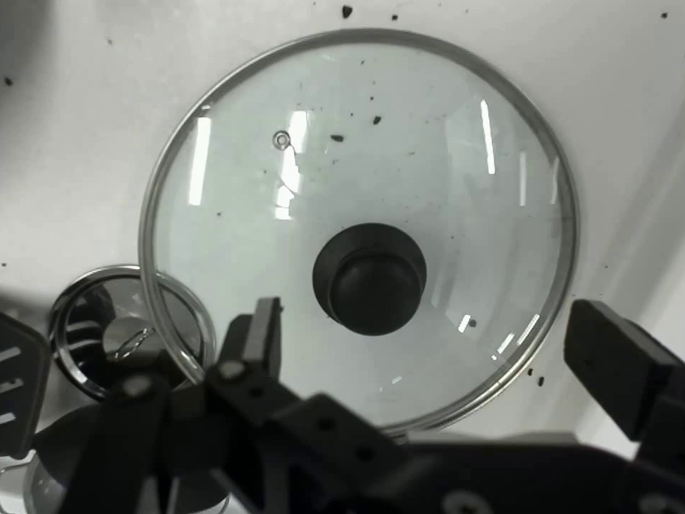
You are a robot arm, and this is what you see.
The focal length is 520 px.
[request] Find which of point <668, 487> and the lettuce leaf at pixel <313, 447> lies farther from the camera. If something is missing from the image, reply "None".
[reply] None
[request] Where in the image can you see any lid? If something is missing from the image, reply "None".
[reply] <359, 207>
